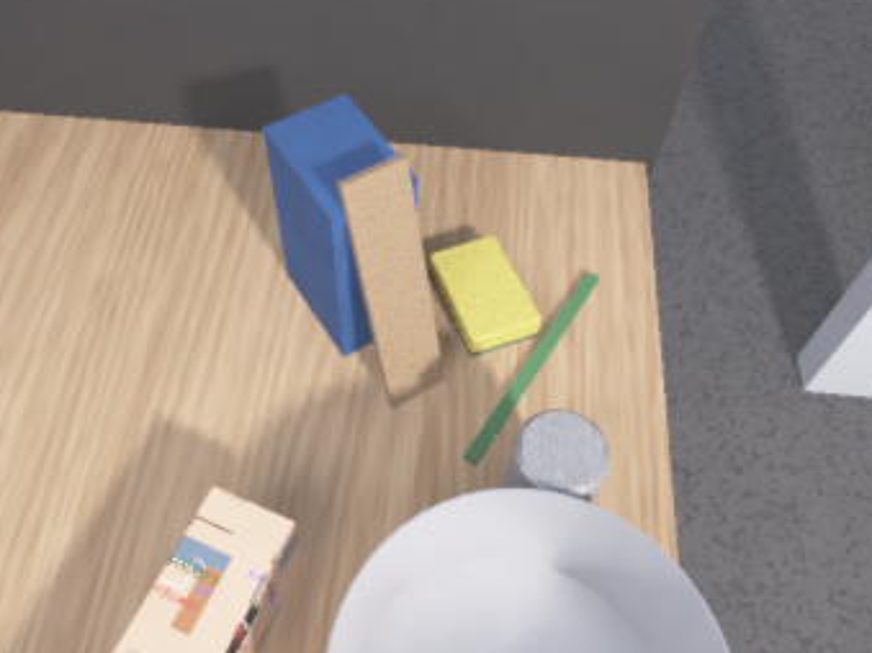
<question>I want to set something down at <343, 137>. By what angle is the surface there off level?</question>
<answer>0°</answer>
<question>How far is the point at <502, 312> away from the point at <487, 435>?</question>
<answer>11 cm</answer>
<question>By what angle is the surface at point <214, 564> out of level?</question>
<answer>0°</answer>
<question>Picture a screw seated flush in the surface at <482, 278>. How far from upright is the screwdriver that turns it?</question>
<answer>0°</answer>
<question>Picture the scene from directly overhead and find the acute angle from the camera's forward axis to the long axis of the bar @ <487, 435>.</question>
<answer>28°</answer>
